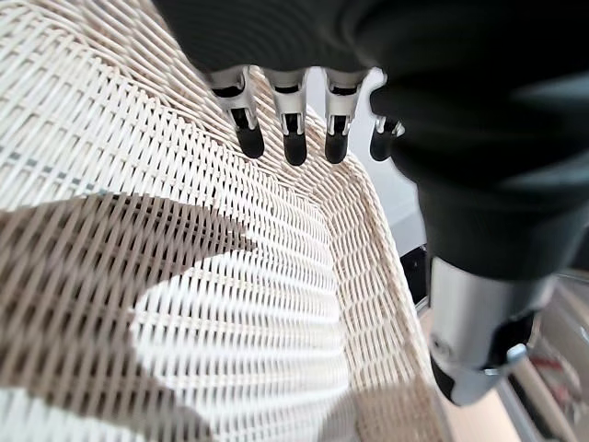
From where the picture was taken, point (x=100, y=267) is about 12.3 cm away.
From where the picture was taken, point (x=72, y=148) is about 13.2 cm away.
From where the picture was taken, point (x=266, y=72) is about 8.9 cm away.
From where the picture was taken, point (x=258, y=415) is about 15.2 cm away.
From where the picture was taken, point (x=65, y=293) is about 11.0 cm away.
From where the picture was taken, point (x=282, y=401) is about 16.8 cm away.
